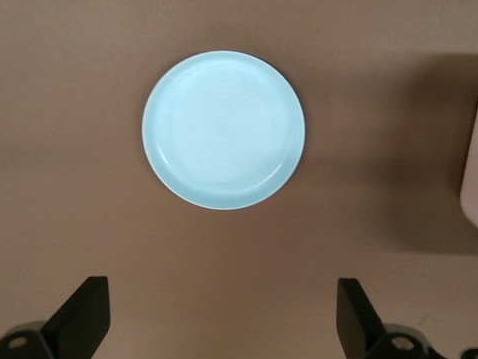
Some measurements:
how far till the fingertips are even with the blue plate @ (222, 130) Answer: 0.300 m.
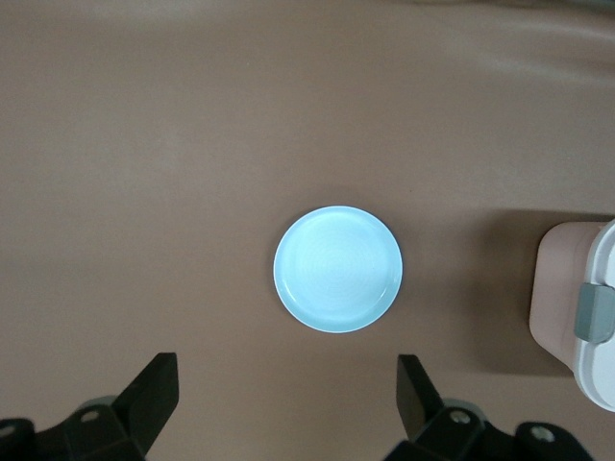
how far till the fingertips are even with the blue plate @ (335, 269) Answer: 0.386 m.
